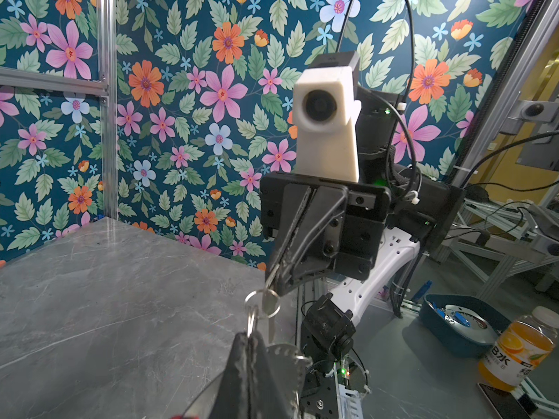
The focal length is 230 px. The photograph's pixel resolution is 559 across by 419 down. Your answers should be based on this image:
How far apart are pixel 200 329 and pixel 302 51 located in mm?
675

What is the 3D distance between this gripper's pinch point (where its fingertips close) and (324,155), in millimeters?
135

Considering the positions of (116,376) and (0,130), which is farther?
(0,130)

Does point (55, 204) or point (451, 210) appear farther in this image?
point (55, 204)

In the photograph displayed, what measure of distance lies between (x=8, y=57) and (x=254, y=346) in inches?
29.22

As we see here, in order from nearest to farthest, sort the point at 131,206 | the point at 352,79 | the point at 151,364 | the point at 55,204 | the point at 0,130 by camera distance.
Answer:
the point at 352,79, the point at 151,364, the point at 0,130, the point at 55,204, the point at 131,206

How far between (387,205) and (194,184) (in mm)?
687

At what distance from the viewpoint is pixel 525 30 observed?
0.55m

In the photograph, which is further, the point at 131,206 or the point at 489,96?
the point at 131,206

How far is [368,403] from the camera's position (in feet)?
1.56

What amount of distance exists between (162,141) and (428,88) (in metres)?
0.74

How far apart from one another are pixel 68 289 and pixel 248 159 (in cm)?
55.0

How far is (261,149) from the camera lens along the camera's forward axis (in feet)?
2.30

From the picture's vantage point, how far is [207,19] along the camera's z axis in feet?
1.99

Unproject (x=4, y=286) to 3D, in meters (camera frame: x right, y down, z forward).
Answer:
(-0.598, 0.156, 0.431)

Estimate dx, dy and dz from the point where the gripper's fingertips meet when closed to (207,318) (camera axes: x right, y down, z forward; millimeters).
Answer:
(-158, 187, 434)

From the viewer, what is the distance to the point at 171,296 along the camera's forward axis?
0.55 meters

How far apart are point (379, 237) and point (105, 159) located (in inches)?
34.75

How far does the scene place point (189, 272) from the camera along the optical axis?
63.9 cm

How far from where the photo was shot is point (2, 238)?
484mm

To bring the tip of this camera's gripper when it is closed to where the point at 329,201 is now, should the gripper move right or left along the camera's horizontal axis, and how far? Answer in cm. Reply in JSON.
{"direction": "right", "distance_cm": 4.6}

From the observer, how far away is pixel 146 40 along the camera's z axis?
63.5 centimetres

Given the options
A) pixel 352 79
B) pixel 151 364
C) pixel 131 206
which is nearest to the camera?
pixel 352 79

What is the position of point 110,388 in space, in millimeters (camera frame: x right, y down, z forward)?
(-279, 277, 351)

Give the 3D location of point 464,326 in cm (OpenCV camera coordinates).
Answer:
(50.4, 30.4, 71.7)

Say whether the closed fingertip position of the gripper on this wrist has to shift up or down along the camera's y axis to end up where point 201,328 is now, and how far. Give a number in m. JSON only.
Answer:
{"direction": "down", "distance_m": 0.196}

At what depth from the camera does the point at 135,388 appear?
36.3cm
